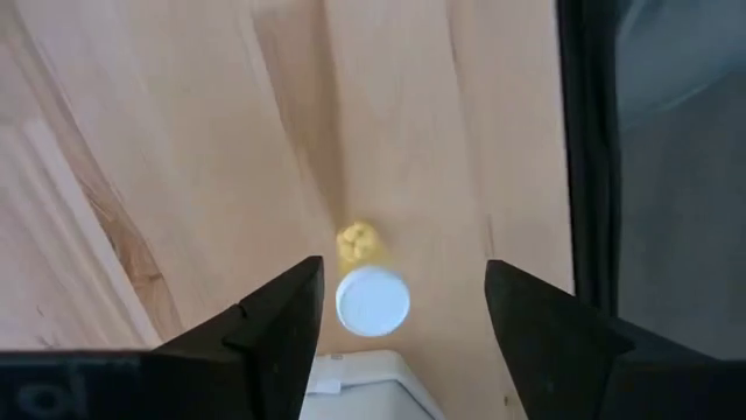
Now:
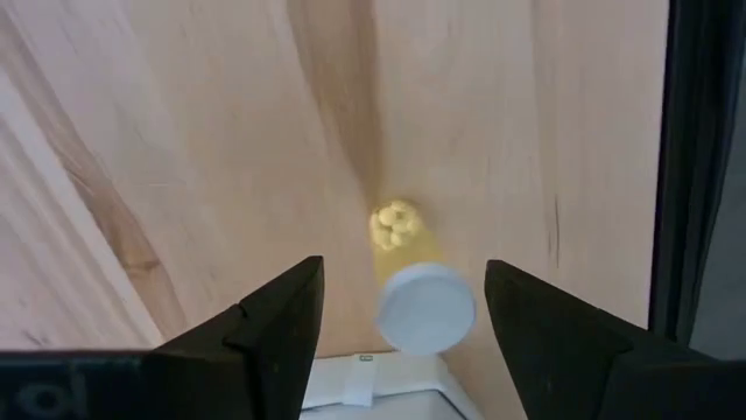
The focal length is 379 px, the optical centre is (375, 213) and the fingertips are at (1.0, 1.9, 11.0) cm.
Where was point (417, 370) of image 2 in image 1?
[379, 363]
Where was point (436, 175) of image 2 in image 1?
[390, 200]
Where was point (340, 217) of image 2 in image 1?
[312, 235]
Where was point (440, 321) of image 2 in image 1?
[382, 311]
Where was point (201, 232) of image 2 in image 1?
[197, 250]
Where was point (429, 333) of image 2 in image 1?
[374, 320]
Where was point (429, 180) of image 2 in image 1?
[385, 204]
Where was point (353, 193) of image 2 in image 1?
[323, 215]
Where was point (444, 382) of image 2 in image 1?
[402, 373]
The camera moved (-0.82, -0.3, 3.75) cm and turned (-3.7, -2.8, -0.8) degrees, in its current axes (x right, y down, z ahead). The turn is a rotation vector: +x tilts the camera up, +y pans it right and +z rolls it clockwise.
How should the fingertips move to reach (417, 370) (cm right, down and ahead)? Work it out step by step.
Match in image 1: (379, 363)
Lens distortion: small
With the camera's turn undone = (379, 363) rotated by (3.7, 2.8, 0.8) degrees = (395, 336)
Parallax in y = 336 − 370 = -34 px
Pixels from centre = 336 − 213 = 123 px
Depth = (focal length × move down − pixels from centre × move ahead) ÷ parallax = (379 × (-0.3) − 123 × 3.75) ÷ (-34) = (-113.7 − 461.25) ÷ (-34) = -574.95 ÷ (-34) = 16.9 cm
Right of the camera = (x − centre x) × depth ÷ focal length = (417 − 375) × 16.9 ÷ 379 = 1.9 cm
Down from the camera = (y − centre y) × depth ÷ focal length = (370 − 213) × 16.9 ÷ 379 = 7.0 cm
From the fingertips = (right, down, depth) − fingertips = (1.9, 7.0, 16.9) − (1.0, 1.9, 11.0) = (0.9, 5.1, 5.9) cm
Would closing now pinch that exact spot? no
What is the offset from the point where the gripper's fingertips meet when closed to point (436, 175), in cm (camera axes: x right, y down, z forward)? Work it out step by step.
Match in image 1: (390, 200)
Lens distortion: small
With the camera's turn undone = (390, 200) rotated by (3.7, 2.8, 0.8) degrees = (409, 176)
Parallax in x = 409 − 436 = -27 px
Pixels from centre = 409 − 375 = 34 px
Depth = (focal length × move right − pixels from centre × move ahead) ÷ parallax = (379 × (-0.82) − 34 × 3.75) ÷ (-27) = (-310.78 − 127.5) ÷ (-27) = -438.28 ÷ (-27) = 16.2 cm
Right of the camera = (x − centre x) × depth ÷ focal length = (436 − 375) × 16.2 ÷ 379 = 2.6 cm
Down from the camera = (y − centre y) × depth ÷ focal length = (175 − 213) × 16.2 ÷ 379 = -1.6 cm
From the fingertips = (right, down, depth) − fingertips = (2.6, -1.6, 16.2) − (1.0, 1.9, 11.0) = (1.6, -3.5, 5.2) cm
Would closing now pinch that exact spot? no
